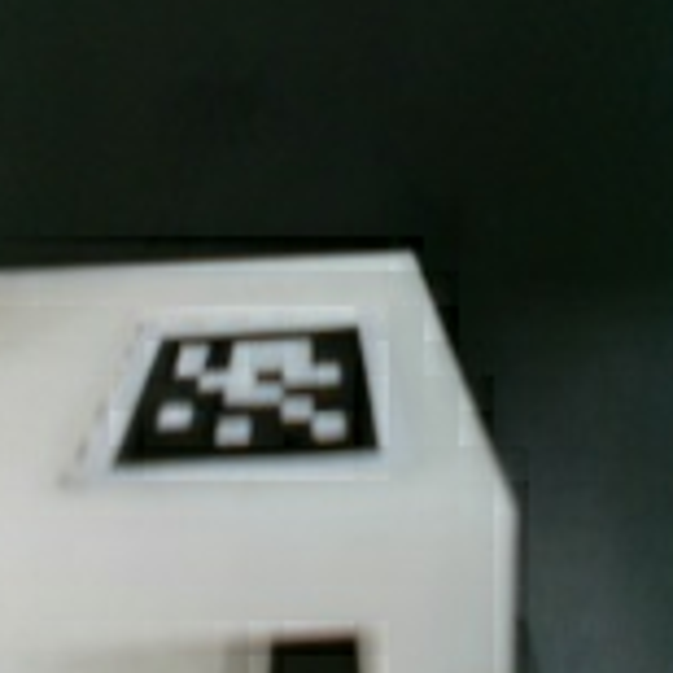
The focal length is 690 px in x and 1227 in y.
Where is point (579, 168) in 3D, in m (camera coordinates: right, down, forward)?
(0.032, -0.013, 0.093)

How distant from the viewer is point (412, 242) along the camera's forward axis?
0.094 meters

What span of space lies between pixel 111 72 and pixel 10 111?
1.3cm

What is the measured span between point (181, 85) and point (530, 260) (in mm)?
49

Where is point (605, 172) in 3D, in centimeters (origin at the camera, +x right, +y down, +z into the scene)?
(3.6, -1.2, 9.3)

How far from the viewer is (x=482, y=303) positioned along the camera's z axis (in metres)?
0.095

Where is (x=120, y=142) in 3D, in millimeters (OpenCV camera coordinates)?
(-28, -14, 90)

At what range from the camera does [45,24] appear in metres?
0.087

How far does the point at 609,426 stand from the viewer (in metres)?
0.099

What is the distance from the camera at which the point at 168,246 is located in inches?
3.65

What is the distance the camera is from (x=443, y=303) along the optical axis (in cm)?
9.5

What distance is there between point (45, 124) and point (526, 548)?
0.074 m

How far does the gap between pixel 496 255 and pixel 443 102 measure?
0.014m

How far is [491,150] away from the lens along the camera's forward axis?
92mm

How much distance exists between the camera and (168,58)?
0.089 meters

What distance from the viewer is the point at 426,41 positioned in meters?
0.089

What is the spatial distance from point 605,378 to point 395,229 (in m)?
0.032
